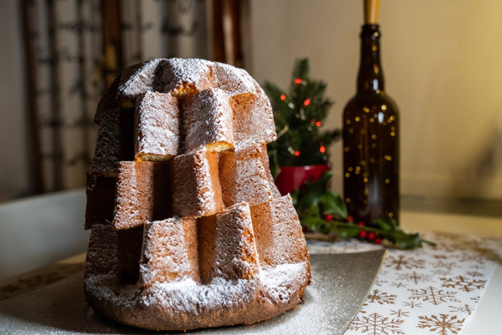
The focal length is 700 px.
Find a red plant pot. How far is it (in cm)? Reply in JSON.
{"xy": [298, 176], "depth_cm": 97.3}
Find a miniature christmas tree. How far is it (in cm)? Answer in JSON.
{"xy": [300, 120], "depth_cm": 100.8}
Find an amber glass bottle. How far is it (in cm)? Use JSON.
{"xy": [370, 140], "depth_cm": 96.0}
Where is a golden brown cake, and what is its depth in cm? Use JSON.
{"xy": [188, 203], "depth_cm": 66.4}
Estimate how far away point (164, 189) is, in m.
0.686
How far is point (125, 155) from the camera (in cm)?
70.0
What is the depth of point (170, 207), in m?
0.684
